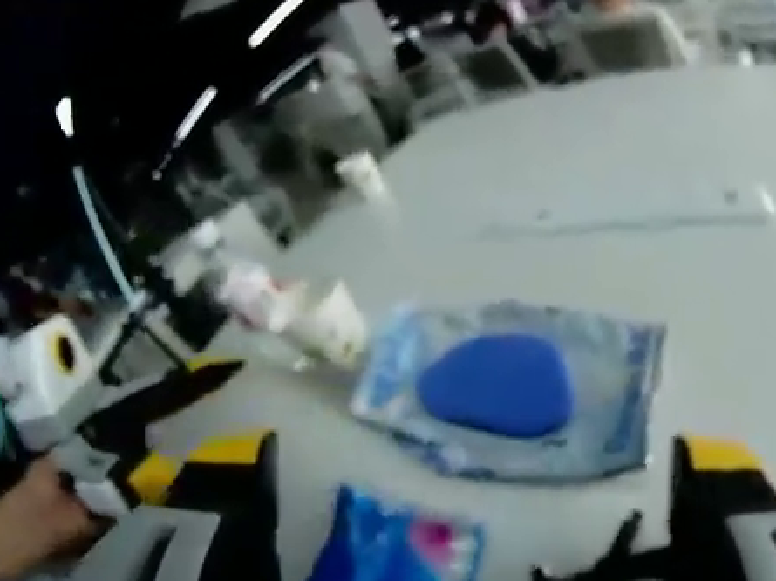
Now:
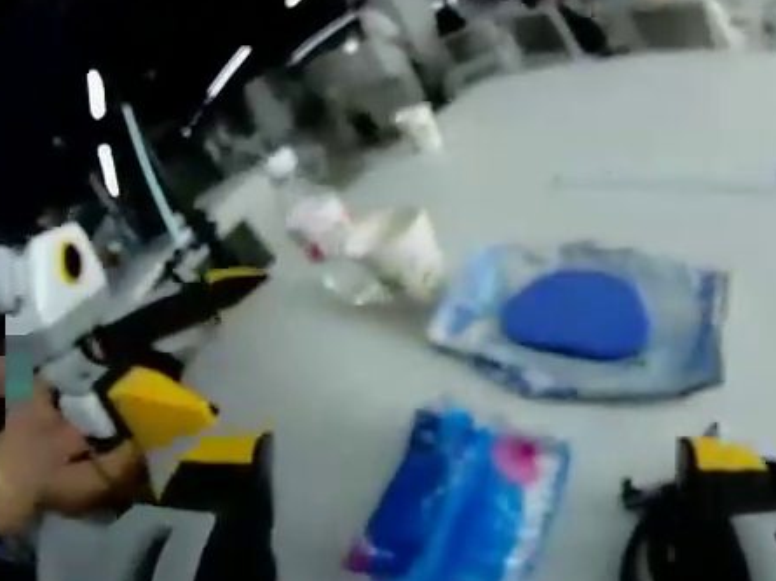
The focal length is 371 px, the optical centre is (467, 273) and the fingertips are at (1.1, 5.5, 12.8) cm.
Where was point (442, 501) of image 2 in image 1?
out of view
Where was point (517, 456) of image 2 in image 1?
[432, 538]
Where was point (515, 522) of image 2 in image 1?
out of view
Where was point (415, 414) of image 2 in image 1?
[340, 490]
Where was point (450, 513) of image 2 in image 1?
out of view
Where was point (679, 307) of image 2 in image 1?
[606, 374]
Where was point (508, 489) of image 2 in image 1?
[422, 572]
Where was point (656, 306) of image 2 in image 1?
[581, 373]
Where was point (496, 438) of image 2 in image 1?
[410, 522]
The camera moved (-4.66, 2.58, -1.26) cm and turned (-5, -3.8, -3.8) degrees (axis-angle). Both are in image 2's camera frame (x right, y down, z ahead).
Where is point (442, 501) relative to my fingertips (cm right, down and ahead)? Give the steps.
Match in image 1: out of view, so can't triangulate
Depth ~ 16.5 cm
Right of the camera ~ -1.3 cm
Down from the camera ~ 11.7 cm
From the fingertips = (right, down, depth) - fingertips = (-1.3, 11.7, 16.5) - (1.1, 5.5, 12.8) = (-2.4, 6.2, 3.7) cm
Between the fingers? no
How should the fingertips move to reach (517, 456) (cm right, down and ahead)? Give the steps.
Match in image 1: (432, 538)
Lens distortion: too large to triangulate
Depth ~ 19.0 cm
Right of the camera ~ 2.8 cm
Down from the camera ~ 10.3 cm
From the fingertips = (right, down, depth) - fingertips = (2.8, 10.3, 19.0) - (1.1, 5.5, 12.8) = (1.7, 4.8, 6.2) cm
Between the fingers? no
